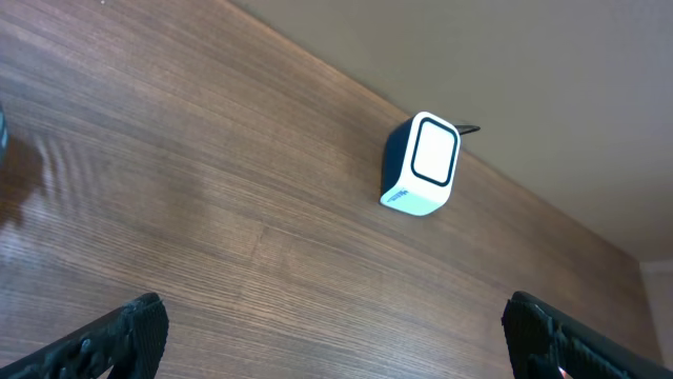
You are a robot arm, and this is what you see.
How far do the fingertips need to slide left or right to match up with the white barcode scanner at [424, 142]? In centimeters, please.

right 11.6

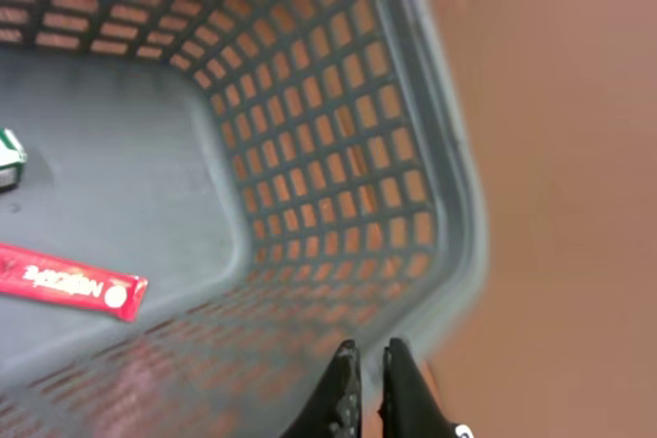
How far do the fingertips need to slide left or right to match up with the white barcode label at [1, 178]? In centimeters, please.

left 23.9

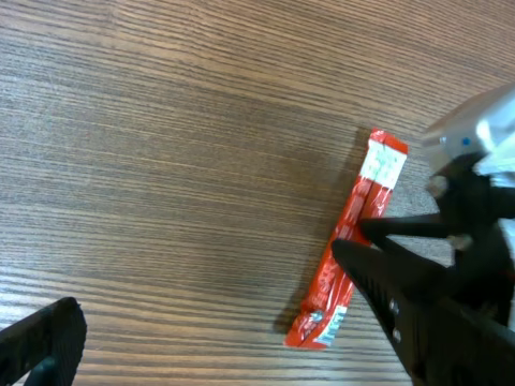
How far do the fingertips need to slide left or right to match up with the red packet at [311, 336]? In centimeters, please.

right 3.6

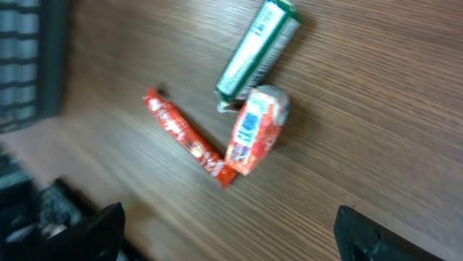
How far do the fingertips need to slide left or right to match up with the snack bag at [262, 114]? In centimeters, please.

right 2.6

